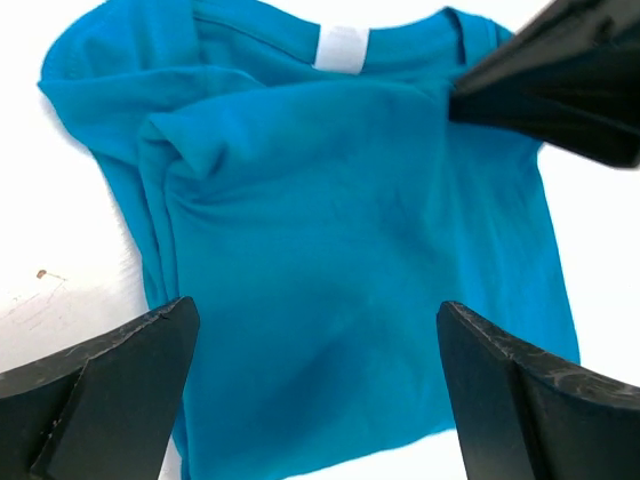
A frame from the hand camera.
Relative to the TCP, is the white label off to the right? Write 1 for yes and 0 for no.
1
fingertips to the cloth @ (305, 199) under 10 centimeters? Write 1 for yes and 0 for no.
1
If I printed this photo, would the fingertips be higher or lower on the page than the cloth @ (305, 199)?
lower
